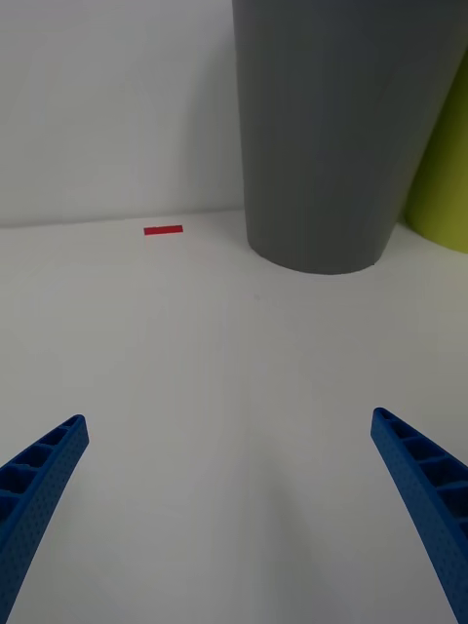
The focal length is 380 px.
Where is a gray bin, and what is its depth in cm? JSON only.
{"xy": [336, 136], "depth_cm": 29.9}
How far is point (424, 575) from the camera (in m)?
0.18
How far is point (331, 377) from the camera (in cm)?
27.6
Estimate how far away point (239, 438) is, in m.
0.23
